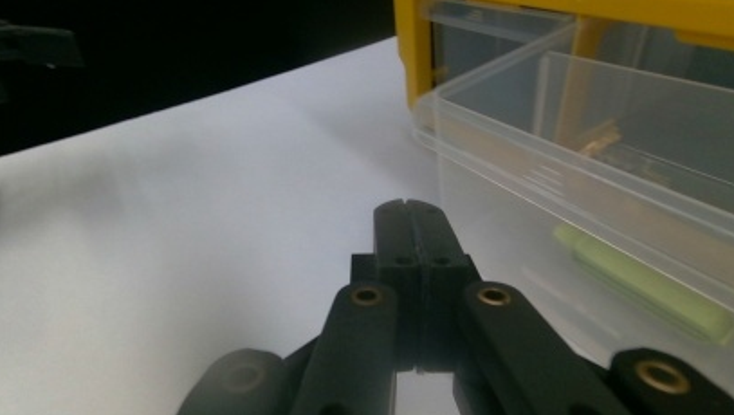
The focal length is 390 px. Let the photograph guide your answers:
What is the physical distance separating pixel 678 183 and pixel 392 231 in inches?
6.51

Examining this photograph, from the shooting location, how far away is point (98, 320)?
21.3cm

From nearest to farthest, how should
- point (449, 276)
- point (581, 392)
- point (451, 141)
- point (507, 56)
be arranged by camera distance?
point (581, 392), point (449, 276), point (451, 141), point (507, 56)

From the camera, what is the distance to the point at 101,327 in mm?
208

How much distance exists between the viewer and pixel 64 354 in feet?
0.649

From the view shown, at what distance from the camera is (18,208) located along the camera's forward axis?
12.26 inches

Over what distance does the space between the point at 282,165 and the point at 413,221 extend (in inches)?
9.17

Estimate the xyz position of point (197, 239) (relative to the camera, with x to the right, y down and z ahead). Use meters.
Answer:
(-0.110, 0.021, 0.256)

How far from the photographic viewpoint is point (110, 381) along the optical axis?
18.3cm

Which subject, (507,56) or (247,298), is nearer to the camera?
(507,56)

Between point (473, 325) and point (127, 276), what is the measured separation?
0.237 m

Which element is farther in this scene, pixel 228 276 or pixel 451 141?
pixel 228 276

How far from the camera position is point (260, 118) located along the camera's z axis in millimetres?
390

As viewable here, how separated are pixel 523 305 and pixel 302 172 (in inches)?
9.92

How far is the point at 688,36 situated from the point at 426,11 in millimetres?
157

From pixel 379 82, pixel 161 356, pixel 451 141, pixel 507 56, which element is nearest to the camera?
pixel 451 141

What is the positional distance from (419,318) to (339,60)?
0.472 meters

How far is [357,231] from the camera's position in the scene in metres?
0.244

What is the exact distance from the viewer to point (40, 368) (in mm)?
193

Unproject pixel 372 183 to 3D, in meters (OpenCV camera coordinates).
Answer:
(0.004, -0.017, 0.281)

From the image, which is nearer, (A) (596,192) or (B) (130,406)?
(A) (596,192)

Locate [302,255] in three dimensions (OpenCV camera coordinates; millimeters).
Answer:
(-38, 28, 233)

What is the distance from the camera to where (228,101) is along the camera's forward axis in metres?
0.434
